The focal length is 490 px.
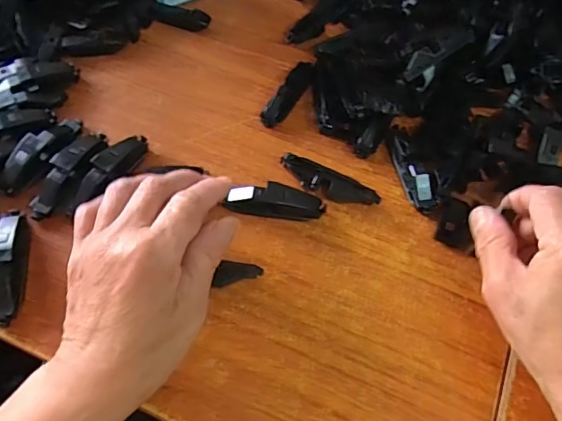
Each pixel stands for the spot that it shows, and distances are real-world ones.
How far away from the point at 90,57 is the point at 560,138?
16.25 inches

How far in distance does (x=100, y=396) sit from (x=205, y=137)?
221 mm

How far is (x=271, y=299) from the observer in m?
0.34

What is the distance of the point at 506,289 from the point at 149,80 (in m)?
0.33

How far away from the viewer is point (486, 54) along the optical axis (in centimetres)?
43.3

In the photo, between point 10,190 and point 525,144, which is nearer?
point 10,190

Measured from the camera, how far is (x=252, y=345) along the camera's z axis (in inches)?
12.80

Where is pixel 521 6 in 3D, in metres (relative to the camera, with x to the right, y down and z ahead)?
(0.216, -0.184, 0.443)

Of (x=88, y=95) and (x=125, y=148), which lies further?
(x=88, y=95)

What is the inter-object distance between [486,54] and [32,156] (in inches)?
15.21

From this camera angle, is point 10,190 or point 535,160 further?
point 535,160

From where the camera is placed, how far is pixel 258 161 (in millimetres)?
401

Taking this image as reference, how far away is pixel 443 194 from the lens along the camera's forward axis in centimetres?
37.8

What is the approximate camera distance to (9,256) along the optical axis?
0.32m

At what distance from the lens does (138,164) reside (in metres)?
0.38

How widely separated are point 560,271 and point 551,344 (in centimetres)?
4.1

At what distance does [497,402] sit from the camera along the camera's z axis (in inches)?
12.52

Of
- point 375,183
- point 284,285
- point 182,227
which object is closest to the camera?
point 182,227

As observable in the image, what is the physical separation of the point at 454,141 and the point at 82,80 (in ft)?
1.05

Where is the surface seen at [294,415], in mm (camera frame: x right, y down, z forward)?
(8, 127, 305)

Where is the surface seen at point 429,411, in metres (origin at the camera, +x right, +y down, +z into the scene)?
(0.094, 0.128, 0.312)

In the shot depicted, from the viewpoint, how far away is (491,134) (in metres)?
0.41

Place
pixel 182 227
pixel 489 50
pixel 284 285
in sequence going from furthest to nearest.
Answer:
pixel 489 50 → pixel 284 285 → pixel 182 227
